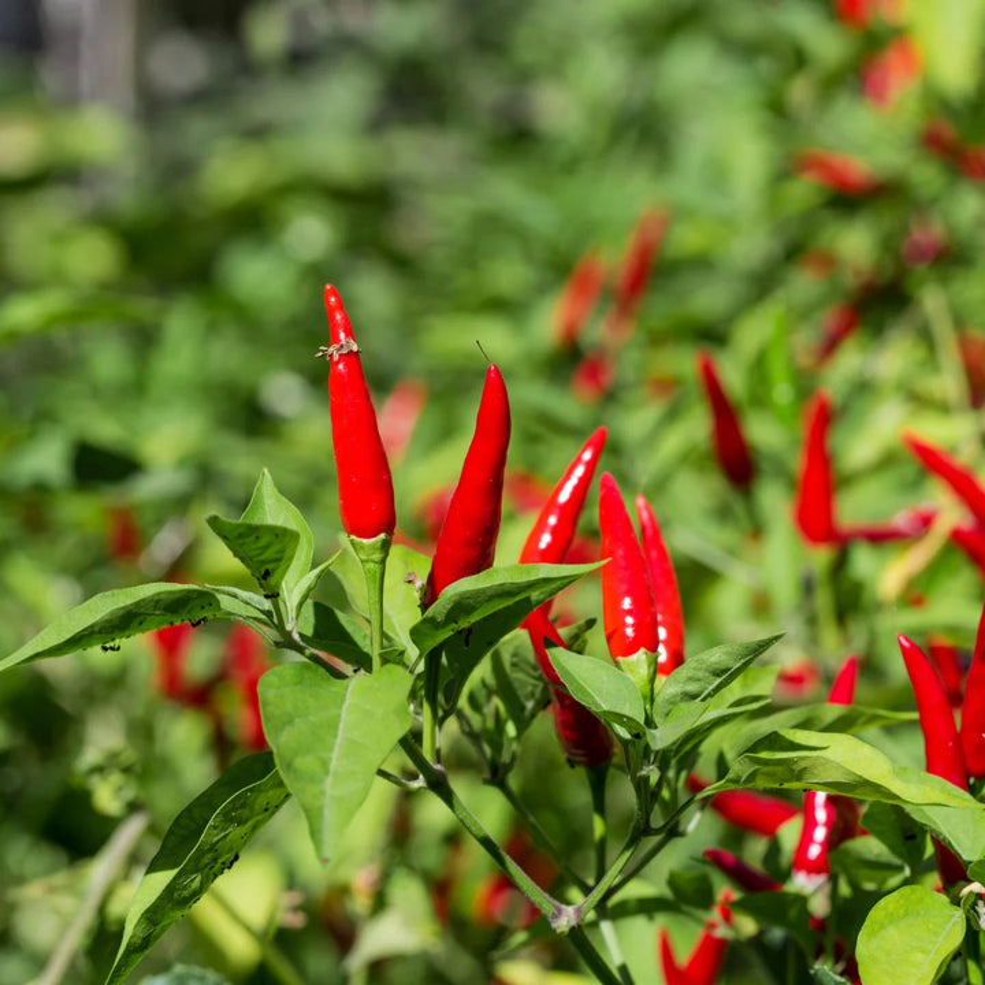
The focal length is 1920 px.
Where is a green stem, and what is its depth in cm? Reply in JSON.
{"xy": [484, 837], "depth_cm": 37.7}
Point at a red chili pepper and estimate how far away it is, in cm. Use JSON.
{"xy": [355, 435], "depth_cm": 39.2}
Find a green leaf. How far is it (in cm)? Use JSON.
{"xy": [199, 854], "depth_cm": 35.8}
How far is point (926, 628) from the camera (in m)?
0.515
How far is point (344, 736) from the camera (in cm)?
33.7
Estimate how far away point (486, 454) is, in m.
0.394
